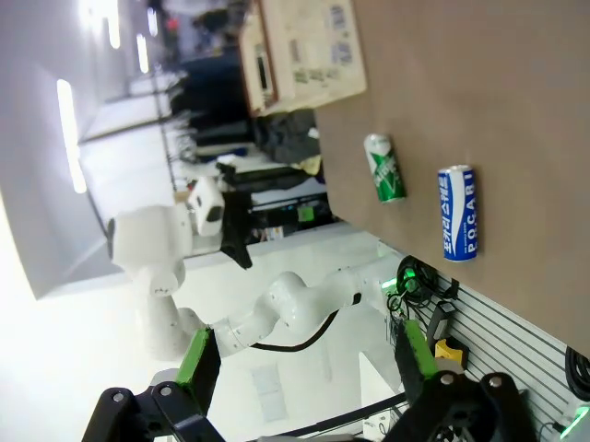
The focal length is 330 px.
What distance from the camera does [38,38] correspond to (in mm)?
1332

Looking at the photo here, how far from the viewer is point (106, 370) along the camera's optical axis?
61.44 inches

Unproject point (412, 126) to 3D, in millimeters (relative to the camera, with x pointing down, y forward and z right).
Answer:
(-170, 548, 208)

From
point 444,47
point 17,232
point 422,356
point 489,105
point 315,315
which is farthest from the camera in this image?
point 17,232

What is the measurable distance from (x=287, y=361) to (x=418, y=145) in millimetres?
1602

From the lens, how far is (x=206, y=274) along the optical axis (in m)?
1.699

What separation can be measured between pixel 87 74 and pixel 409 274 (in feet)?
6.010

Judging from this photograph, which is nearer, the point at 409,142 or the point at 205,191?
the point at 205,191

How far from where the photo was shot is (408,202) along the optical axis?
0.625 meters

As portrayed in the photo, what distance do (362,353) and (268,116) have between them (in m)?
1.265

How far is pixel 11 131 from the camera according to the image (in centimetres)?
139.4

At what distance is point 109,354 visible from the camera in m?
1.551

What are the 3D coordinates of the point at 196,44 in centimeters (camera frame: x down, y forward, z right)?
(-96.4, 158.1, -52.3)

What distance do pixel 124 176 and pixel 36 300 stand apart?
2.841 ft

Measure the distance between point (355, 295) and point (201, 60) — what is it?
1.433 meters

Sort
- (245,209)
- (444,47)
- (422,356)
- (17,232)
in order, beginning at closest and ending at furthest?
(422,356) → (444,47) → (245,209) → (17,232)

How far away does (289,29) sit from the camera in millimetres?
581

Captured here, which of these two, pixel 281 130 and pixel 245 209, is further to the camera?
pixel 281 130

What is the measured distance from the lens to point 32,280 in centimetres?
149.2

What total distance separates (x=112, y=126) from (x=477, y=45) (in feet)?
5.670

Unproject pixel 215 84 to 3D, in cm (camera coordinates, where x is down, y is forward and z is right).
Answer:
(-73.8, 164.3, -41.7)

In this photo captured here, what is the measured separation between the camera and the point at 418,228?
607 mm

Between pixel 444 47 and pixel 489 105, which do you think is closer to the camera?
pixel 489 105
